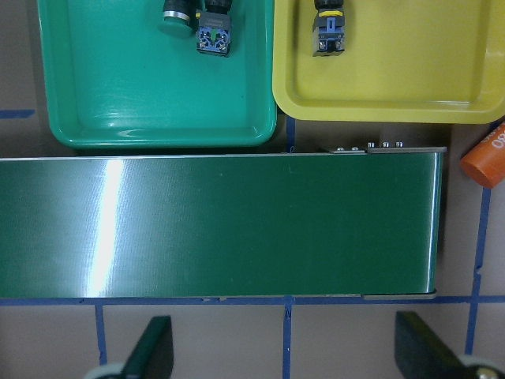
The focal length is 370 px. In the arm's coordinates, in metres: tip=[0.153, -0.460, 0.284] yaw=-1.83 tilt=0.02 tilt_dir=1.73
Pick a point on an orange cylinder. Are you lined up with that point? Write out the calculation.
Orange cylinder: at (483, 163)
Going straight down, the gripper lands at: (269, 220)
Offset right in the picture ≈ 0.234 m
Offset up in the picture ≈ 0.052 m
Picture right, in the arm's axes = (cos(yaw), sin(yaw)) = (cos(-1.83), sin(-1.83)) = (-0.256, -0.967)
Picture up, in the arm's axes = (-sin(yaw), cos(yaw)) = (0.967, -0.256)
Move = offset right · picture right + offset up · picture up = 0.234 · (-0.256, -0.967) + 0.052 · (0.967, -0.256) = (-0.010, -0.240) m
Target = tip + move = (0.153, -0.460) + (-0.010, -0.240) = (0.143, -0.700) m
Length of the move = √((-0.010)² + (-0.240)²) = 0.240 m
Lined up (within 0.02 m)? 0.240 ≥ 0.02, so no
